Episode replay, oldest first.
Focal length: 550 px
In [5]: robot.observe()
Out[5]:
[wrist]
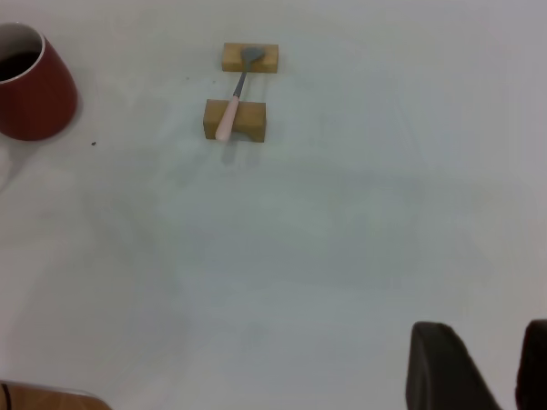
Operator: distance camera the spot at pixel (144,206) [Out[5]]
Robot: Around 521 mm.
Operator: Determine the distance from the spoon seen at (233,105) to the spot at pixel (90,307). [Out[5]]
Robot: Close to 234 mm.
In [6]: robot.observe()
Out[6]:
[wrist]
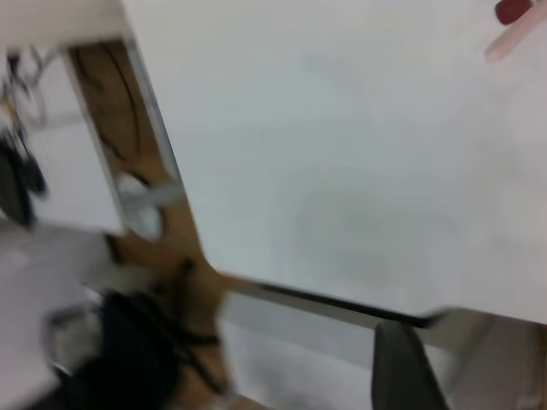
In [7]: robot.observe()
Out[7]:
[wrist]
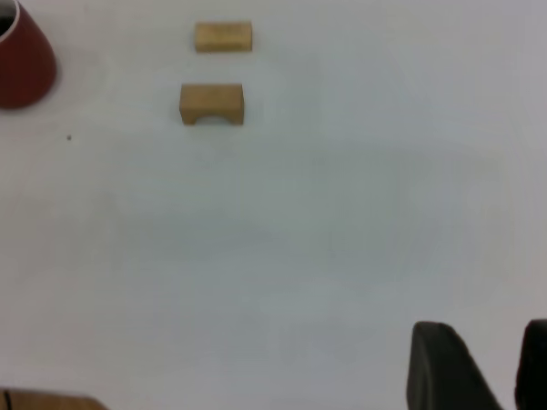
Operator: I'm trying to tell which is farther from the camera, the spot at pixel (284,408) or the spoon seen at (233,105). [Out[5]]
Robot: The spoon seen at (233,105) is further away.
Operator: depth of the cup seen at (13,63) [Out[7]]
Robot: Approximately 502 mm.
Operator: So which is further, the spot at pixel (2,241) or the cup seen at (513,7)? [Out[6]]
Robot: The spot at pixel (2,241) is farther.
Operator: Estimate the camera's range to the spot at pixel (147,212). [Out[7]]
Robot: That's 506 mm.
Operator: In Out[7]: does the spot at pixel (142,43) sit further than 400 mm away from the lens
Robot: yes
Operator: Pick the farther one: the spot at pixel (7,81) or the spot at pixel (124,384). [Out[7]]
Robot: The spot at pixel (7,81), it's more distant.
